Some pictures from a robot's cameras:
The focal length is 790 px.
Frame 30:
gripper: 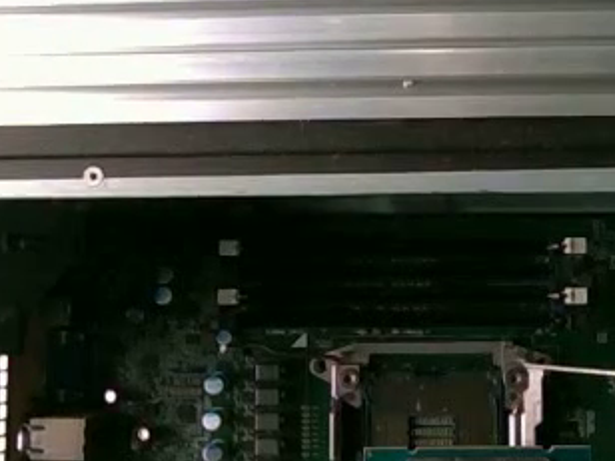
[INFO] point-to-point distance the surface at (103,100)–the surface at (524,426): 0.24m.
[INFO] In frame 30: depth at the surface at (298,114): 0.37m.
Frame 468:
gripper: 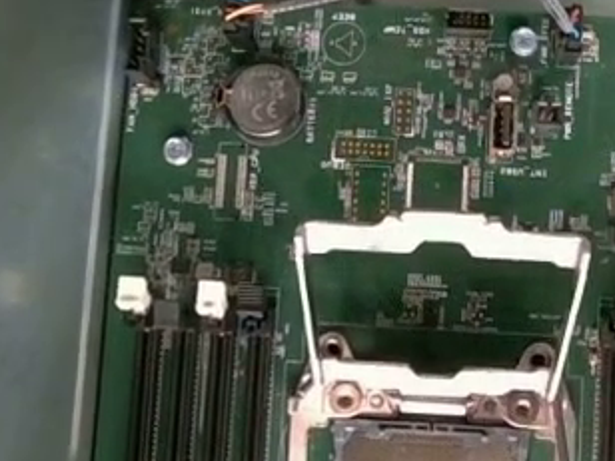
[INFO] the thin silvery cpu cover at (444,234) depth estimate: 0.16m.
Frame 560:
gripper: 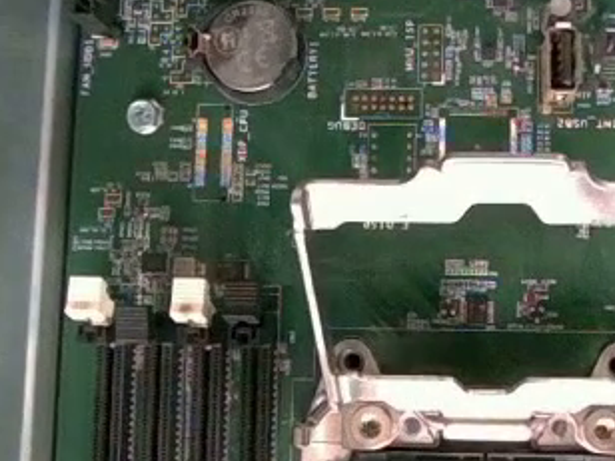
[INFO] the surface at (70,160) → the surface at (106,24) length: 0.03m.
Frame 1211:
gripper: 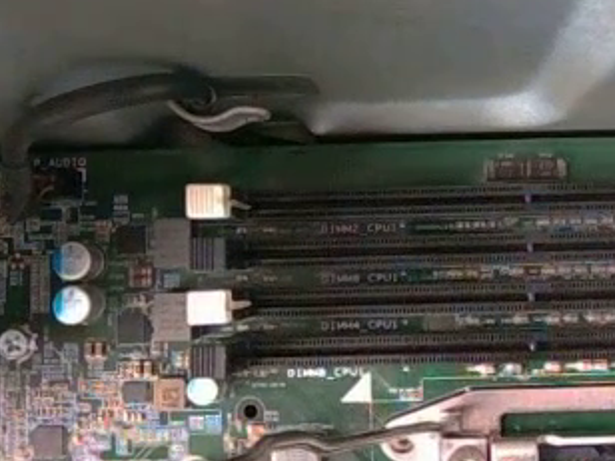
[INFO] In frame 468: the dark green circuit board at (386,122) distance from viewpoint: 0.22m.
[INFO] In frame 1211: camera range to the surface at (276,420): 0.17m.
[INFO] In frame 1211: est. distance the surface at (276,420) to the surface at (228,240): 0.04m.
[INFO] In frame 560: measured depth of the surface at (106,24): 0.18m.
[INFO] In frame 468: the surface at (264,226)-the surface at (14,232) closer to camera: The surface at (14,232).
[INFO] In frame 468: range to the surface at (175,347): 0.22m.
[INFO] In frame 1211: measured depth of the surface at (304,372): 0.17m.
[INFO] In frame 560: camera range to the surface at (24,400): 0.17m.
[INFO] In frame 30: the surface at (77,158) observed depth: 0.21m.
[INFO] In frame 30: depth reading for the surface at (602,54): 0.35m.
